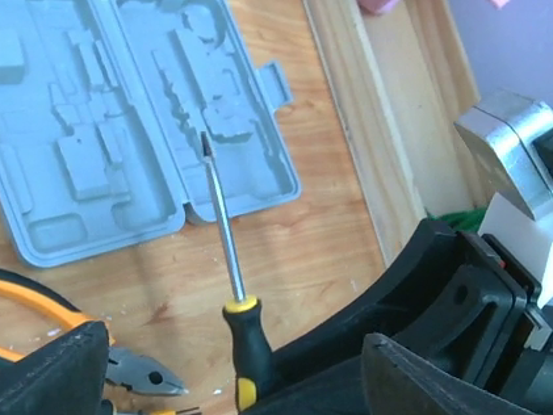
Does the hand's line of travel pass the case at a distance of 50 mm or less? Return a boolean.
false

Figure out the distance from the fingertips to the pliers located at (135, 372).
189 mm

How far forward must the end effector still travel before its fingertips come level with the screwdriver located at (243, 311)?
50 mm

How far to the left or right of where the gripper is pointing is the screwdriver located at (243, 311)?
3 mm to the right

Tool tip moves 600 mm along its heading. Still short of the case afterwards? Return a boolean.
false

